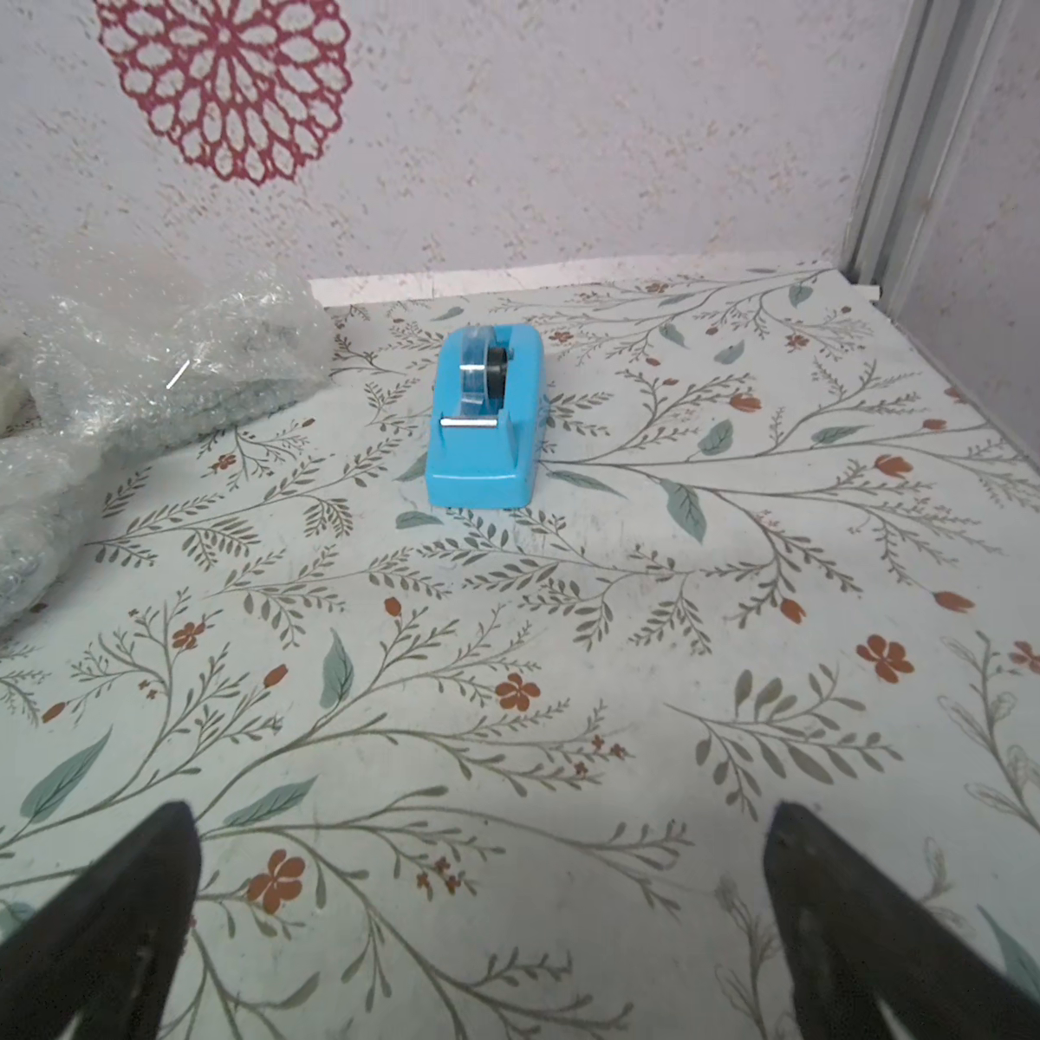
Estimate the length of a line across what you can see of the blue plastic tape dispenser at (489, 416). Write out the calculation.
Physical size ~ 5.3 cm
Opposite edges: (432, 410), (541, 422)
Size in pixels = sqrt((541 - 432)**2 + (422 - 410)**2) = 110 px
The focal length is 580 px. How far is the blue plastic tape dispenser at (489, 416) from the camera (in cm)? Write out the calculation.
Depth = focal length * physical size / size in pixels = 580 * 5.3 / 110 = 27.9 cm
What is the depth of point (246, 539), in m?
0.280
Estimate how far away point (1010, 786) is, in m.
0.169
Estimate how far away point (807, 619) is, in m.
0.215
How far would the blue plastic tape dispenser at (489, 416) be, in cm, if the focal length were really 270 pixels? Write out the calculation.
Depth = focal length * physical size / size in pixels = 270 * 5.3 / 110 = 13.0 cm
